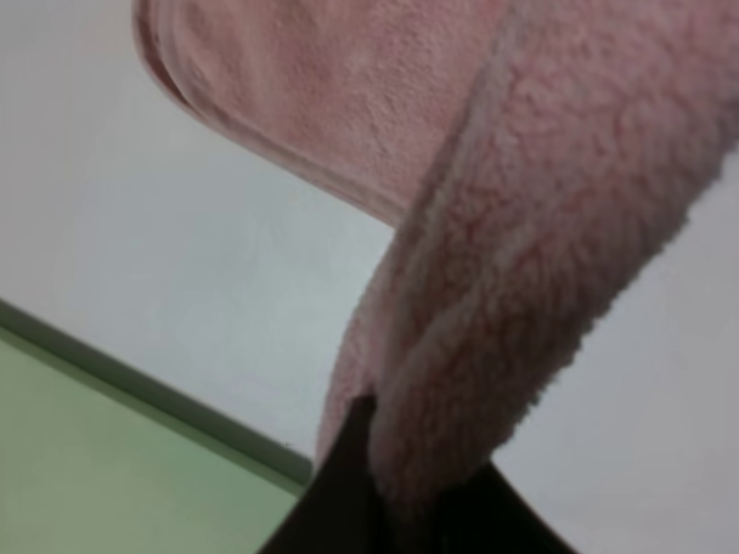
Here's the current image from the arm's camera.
In this picture, how far from the camera is point (382, 221)? Reply in plain English. Roughly 264 millimetres.
In this picture, how far from the camera is point (559, 524)? Reply in plain English. Roughly 285 millimetres.
In this picture, how far from the camera is point (565, 499)? Reply in plain English. Roughly 280 millimetres.
